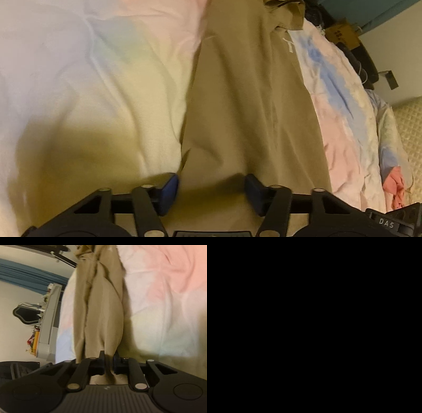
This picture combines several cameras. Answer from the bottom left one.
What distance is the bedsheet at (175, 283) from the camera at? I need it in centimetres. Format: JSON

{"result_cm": 12.2}

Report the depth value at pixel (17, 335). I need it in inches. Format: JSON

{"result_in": 55.4}

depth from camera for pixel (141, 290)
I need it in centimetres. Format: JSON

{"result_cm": 17.2}

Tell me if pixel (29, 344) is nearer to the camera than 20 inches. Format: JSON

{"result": false}

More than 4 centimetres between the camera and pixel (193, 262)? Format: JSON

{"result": true}

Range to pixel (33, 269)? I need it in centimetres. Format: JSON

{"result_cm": 153.3}

